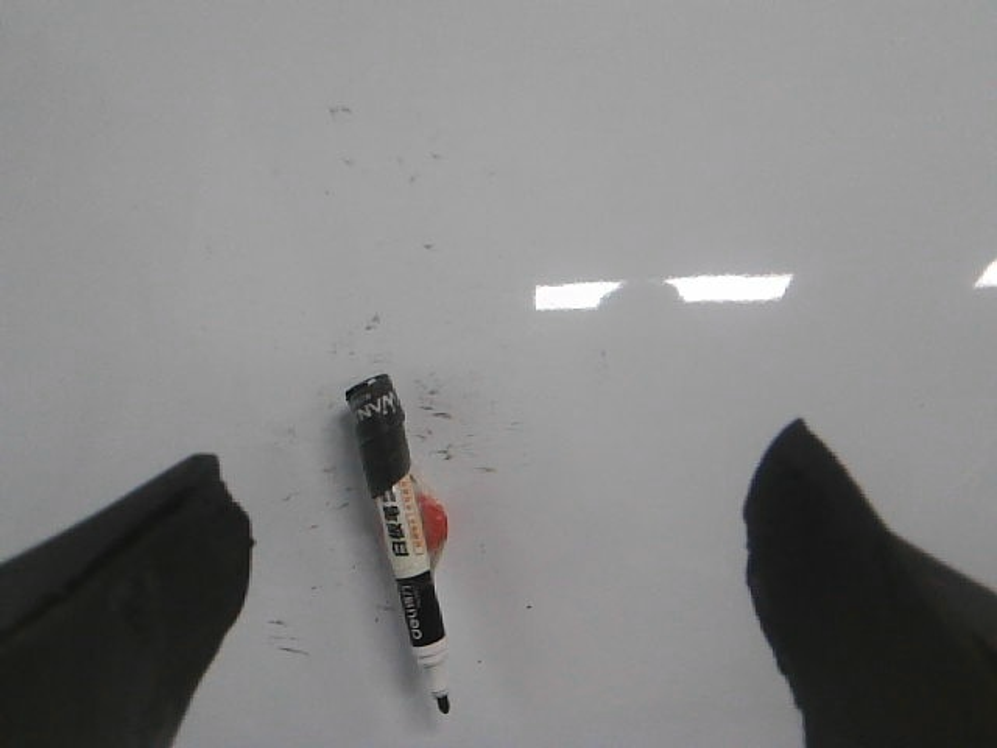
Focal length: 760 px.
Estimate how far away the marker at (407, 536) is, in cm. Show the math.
Real size: about 14.4 cm
Edge pixels: (368, 379), (448, 695)
Apparent size = sqrt((448 - 368)^2 + (695 - 379)^2) = 326 px
Distance from the camera = focal length * real size / apparent size = 760 * 14.4 / 326 = 33.6 cm
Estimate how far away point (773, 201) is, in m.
0.34
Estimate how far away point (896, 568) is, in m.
0.08
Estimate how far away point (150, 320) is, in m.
0.34
